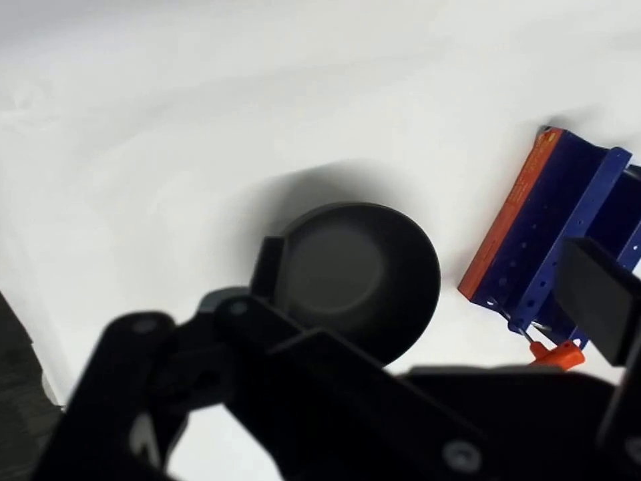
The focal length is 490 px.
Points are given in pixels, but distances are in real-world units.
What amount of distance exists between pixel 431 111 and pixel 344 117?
88 millimetres

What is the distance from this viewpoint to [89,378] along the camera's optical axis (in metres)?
0.088

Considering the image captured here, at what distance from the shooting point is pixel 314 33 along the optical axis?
453 millimetres

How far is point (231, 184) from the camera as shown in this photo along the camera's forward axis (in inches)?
18.75

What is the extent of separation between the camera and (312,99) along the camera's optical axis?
46.8cm

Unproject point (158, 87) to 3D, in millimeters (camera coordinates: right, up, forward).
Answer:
(-145, 137, 447)

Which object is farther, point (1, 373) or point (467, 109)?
point (1, 373)

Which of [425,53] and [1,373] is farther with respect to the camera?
[1,373]

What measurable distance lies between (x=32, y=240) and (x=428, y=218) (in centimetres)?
38.0

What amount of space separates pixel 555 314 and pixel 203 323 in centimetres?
47.7

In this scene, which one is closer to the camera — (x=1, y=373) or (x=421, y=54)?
(x=421, y=54)

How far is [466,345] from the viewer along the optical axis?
55.2 centimetres

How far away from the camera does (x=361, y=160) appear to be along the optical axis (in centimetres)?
48.8

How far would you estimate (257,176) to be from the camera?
0.478m

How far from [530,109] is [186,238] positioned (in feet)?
1.220

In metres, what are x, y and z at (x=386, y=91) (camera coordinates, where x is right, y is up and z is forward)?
(0.065, 0.145, 0.475)

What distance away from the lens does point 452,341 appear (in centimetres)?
54.9

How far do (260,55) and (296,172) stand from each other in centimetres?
11.1

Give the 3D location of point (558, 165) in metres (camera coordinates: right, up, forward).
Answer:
(0.243, 0.077, 0.491)

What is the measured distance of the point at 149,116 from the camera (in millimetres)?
452

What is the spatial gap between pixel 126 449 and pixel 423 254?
0.410 metres
